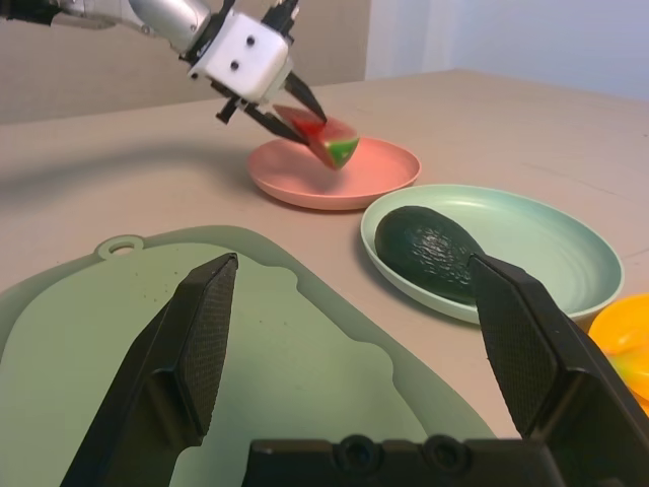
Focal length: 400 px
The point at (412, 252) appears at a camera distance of 27.4 centimetres.
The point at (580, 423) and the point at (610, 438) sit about 0.7 centimetres from each other.
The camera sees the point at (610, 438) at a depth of 7.0 centimetres.
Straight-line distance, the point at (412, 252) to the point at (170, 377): 21.7 centimetres.
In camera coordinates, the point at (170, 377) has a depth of 7.9 centimetres.
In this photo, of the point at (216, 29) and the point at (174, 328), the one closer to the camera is the point at (174, 328).
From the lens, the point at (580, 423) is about 7.7 centimetres away.
